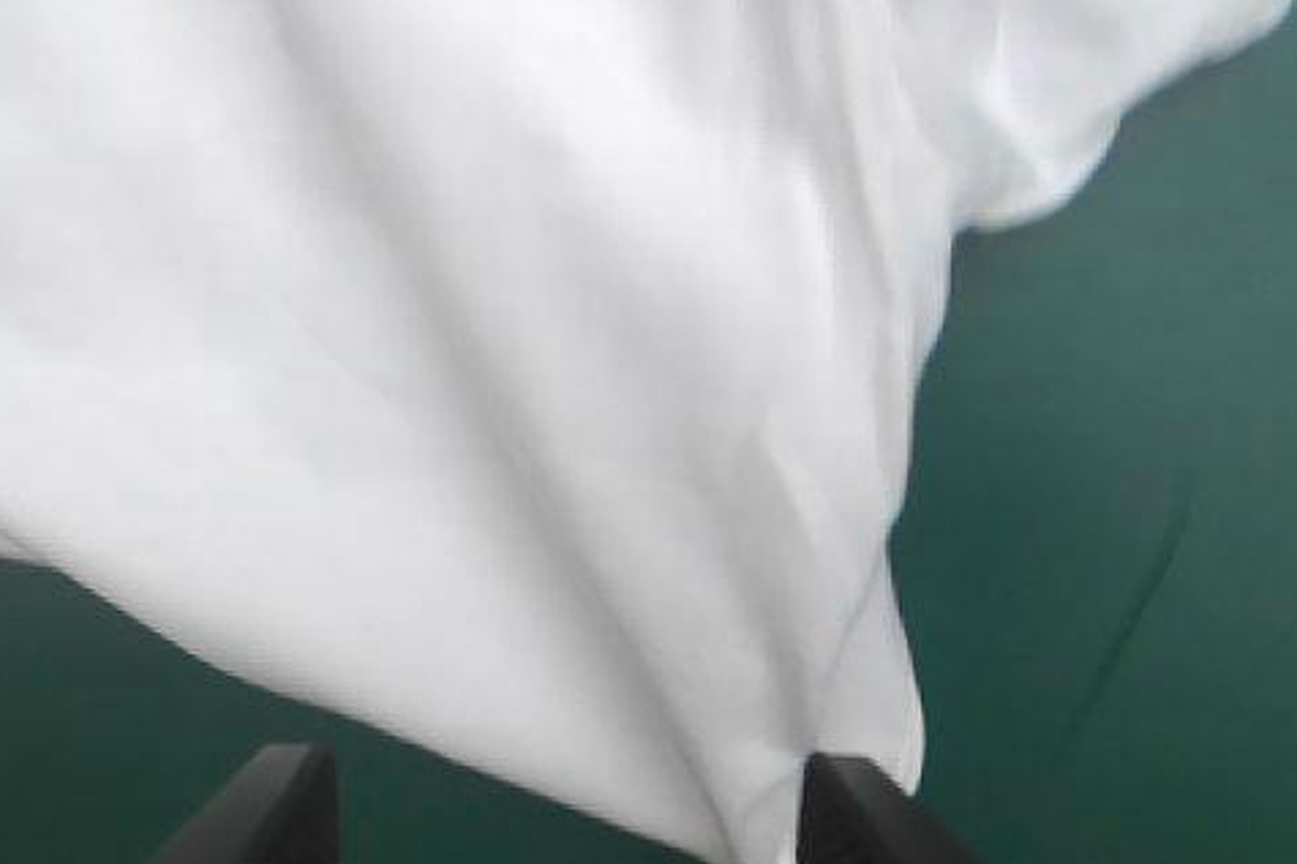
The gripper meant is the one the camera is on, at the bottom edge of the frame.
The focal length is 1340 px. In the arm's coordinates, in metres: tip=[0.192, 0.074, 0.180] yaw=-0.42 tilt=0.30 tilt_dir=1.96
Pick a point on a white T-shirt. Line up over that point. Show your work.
White T-shirt: at (423, 295)
Where the gripper would land: (670, 643)
Gap right in the picture ≈ -0.040 m
Gap up in the picture ≈ 0.048 m
Picture right, in the arm's axes = (cos(yaw), sin(yaw)) = (cos(-0.42), sin(-0.42)) = (0.913, -0.408)
Picture up, in the arm's axes = (-sin(yaw), cos(yaw)) = (0.408, 0.913)
Move = gap right × picture right + gap up × picture up = -0.040 × (0.913, -0.408) + 0.048 × (0.408, 0.913) = (-0.017, 0.060) m
New position = tip + move = (0.192, 0.074) + (-0.017, 0.060) = (0.175, 0.134) m
Distance to move = √((-0.017)² + 0.060²) = 0.062 m
Lined up to begin with (within 0.02 m)? 0.062 ≥ 0.02, so no
